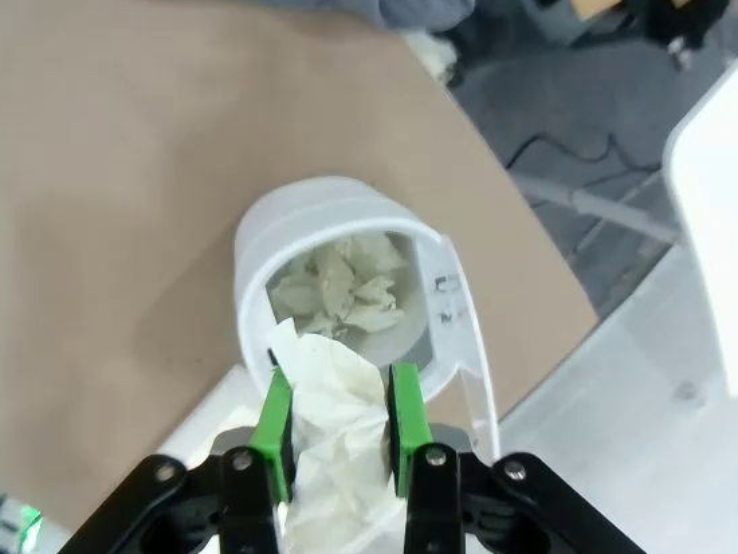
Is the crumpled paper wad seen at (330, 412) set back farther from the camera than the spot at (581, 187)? Nope.
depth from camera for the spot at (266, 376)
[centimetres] 26.6 centimetres.
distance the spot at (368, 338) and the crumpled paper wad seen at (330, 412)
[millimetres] 256 millimetres.
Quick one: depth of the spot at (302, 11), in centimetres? 31.8 centimetres.
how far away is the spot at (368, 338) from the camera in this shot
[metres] 0.384 metres.
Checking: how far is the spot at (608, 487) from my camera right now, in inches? 49.2 inches.
